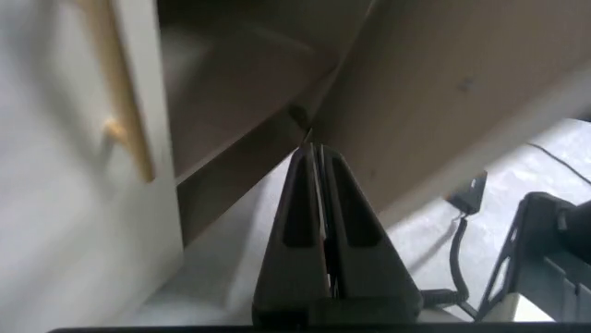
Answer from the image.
point (211, 291) camera range = 735 millimetres
measured depth of point (235, 298) = 747 millimetres
distance point (235, 298) to point (211, 291) = 59 millimetres
